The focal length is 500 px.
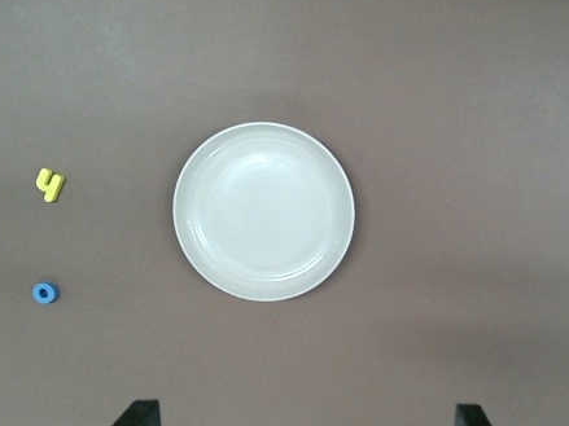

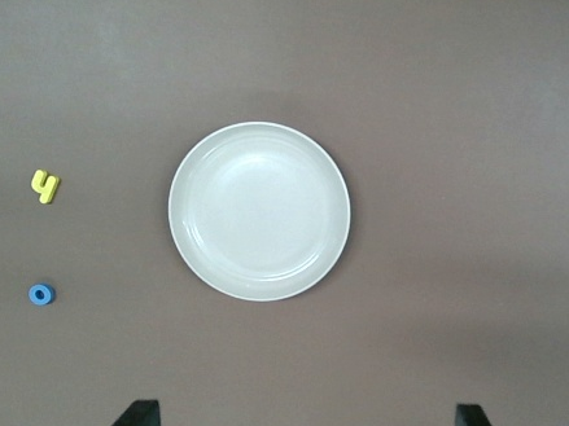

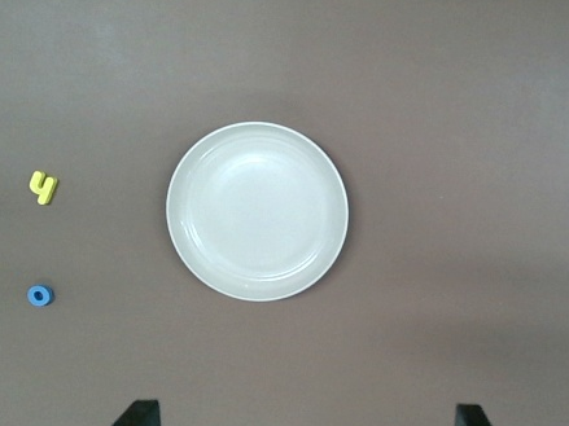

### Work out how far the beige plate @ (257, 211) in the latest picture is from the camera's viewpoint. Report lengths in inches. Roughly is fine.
It's about 22 inches away.

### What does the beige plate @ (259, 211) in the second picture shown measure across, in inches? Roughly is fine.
Just about 8 inches.

